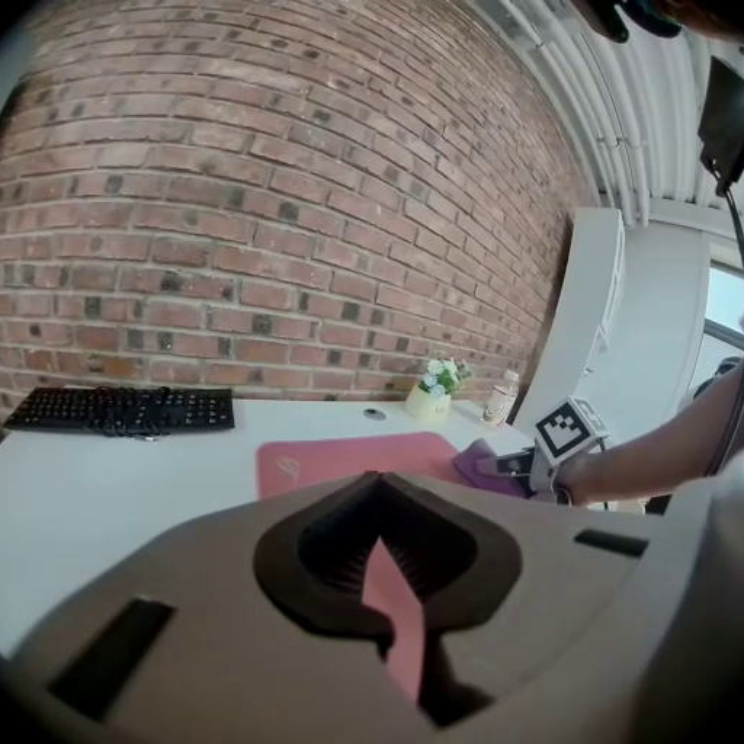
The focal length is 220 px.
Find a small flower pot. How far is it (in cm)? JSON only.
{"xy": [427, 409], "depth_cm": 56.1}
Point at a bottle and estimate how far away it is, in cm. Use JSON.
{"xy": [502, 398], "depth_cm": 58.8}
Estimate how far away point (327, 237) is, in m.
0.420
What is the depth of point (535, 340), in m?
1.107
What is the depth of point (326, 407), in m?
0.513
